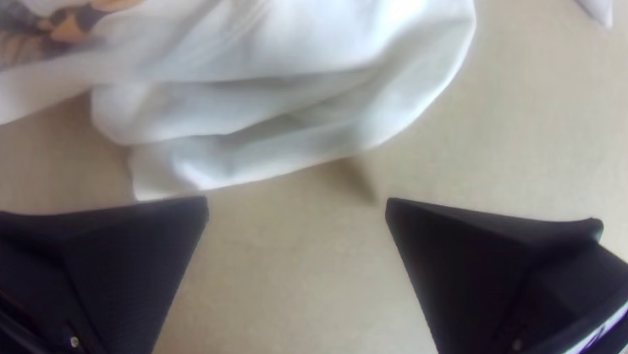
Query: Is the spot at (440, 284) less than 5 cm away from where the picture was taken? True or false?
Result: false
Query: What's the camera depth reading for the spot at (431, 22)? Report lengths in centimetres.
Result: 10.1 cm
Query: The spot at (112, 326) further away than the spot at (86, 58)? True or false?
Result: false
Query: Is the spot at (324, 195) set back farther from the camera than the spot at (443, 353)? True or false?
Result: true
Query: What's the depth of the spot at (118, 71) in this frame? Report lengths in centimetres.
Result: 9.3 cm
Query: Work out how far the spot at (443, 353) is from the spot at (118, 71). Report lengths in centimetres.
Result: 15.6 cm
